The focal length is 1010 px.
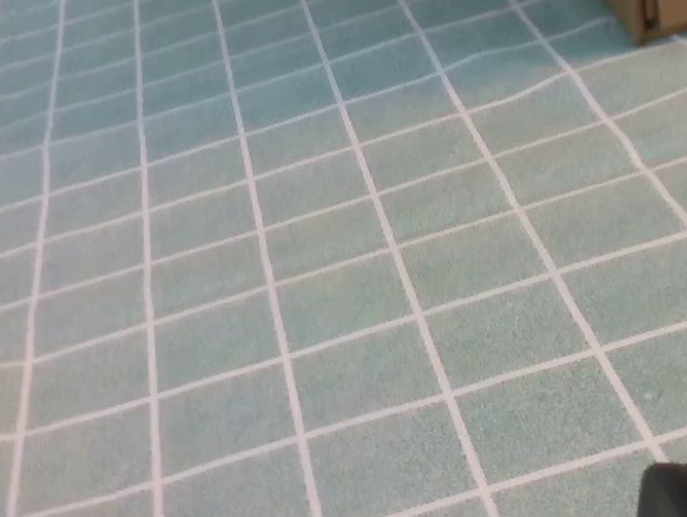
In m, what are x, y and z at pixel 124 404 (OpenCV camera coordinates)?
(-0.076, 0.050, 0.349)

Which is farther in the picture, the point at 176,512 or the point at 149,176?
the point at 149,176

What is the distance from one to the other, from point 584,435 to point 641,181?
0.119m

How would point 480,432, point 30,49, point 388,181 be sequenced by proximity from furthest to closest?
point 30,49 → point 388,181 → point 480,432

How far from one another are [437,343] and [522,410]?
4.2cm

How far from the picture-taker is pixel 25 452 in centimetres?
34.3

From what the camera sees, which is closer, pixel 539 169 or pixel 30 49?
pixel 539 169

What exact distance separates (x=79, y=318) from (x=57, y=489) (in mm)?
86

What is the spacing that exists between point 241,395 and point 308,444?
36 millimetres

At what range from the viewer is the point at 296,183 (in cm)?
42.8

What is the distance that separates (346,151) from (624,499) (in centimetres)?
21.3

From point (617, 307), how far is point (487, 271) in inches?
1.90

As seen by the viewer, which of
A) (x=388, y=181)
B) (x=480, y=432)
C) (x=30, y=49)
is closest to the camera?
(x=480, y=432)

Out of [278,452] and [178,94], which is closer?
[278,452]

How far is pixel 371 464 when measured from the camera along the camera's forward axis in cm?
30.0

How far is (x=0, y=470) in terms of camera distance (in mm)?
339

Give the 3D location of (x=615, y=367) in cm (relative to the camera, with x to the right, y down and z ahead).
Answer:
(8.2, 3.3, 30.6)

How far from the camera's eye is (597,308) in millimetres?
327

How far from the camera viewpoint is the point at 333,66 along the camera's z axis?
1.634 feet

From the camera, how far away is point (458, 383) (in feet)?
1.040

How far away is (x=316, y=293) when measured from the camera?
1.211 feet

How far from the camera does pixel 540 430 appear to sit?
29.4 centimetres

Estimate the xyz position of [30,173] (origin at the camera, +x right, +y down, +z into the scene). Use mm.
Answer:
(-151, -41, 493)
